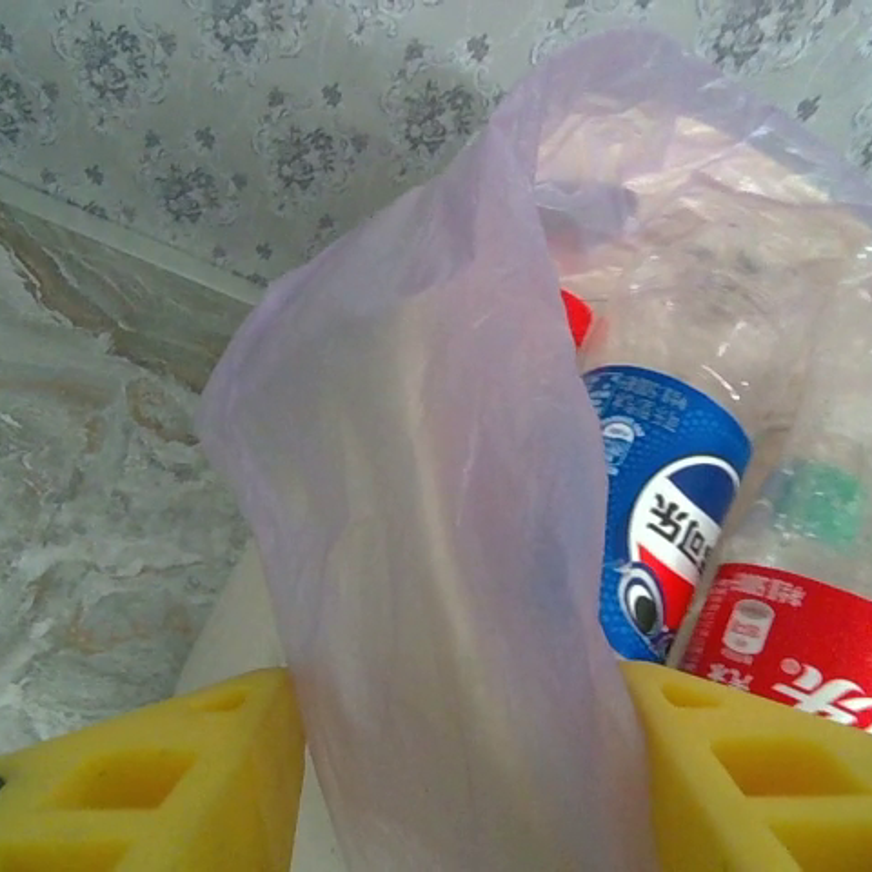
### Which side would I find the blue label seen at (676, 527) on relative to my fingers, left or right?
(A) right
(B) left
A

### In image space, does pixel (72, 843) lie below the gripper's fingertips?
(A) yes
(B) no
A

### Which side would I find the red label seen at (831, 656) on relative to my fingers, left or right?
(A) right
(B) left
A

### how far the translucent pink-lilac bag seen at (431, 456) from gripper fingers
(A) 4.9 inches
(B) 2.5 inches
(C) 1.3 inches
C

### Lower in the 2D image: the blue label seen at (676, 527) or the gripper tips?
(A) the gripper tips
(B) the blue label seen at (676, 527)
A

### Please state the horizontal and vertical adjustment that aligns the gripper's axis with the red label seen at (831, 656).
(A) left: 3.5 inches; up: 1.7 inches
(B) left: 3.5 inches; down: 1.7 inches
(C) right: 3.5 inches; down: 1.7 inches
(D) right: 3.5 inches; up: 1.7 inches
C

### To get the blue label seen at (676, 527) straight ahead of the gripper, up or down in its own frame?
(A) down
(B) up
A

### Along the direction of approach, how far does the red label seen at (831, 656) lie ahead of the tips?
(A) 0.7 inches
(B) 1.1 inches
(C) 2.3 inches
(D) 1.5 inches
C

